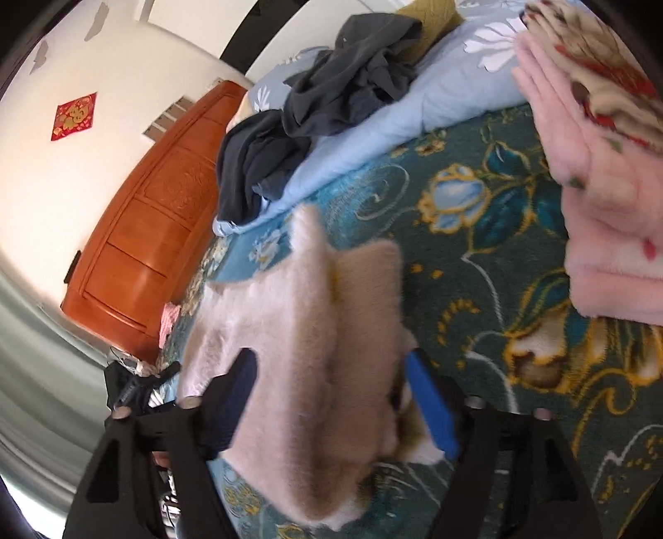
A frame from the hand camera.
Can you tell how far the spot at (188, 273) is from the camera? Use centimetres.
113.3

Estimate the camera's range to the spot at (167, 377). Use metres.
0.275

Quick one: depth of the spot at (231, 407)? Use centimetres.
8.2

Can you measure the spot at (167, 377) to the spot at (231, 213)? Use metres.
0.346

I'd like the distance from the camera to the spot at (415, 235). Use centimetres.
20.7

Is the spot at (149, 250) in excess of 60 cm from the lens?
yes

